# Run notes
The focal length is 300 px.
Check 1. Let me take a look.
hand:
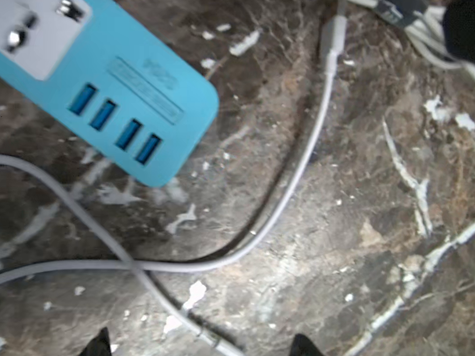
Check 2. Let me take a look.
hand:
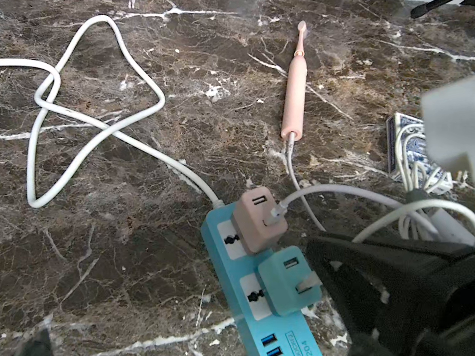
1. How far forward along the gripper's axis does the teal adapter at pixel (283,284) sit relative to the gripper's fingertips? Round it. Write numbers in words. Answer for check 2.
ten centimetres
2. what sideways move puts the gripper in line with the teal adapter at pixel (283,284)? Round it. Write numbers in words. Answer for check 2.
seven centimetres to the right
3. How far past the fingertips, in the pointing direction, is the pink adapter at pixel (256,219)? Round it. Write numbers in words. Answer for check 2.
fourteen centimetres
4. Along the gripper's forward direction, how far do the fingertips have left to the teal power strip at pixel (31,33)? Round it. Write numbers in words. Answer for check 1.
six centimetres
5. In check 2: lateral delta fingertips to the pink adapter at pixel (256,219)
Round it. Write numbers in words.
five centimetres to the right
